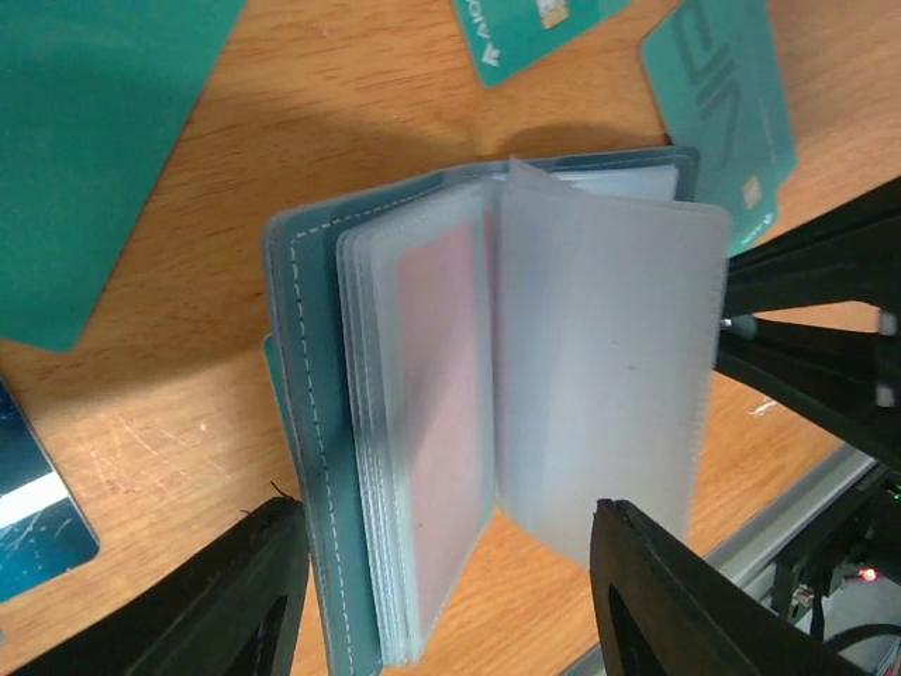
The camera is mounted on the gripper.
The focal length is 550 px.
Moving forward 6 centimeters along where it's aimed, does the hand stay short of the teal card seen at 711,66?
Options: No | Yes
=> Yes
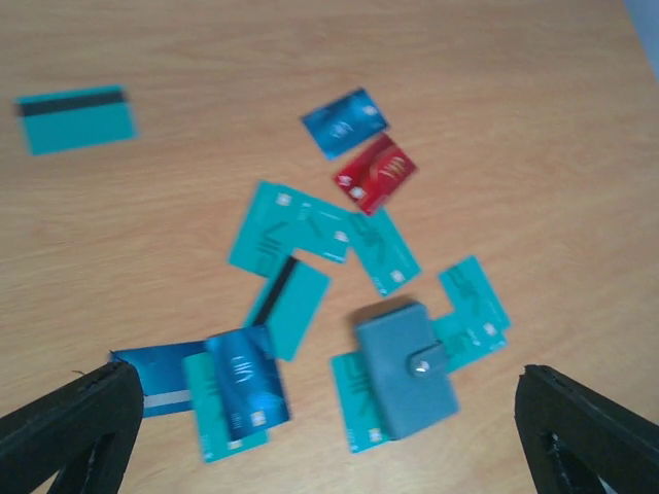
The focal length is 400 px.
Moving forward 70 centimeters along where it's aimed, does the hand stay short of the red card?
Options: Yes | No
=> No
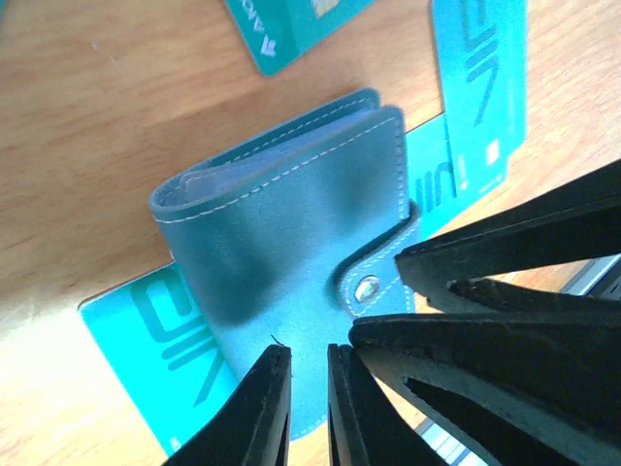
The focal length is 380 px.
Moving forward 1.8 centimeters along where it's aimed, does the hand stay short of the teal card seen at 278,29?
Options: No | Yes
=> Yes
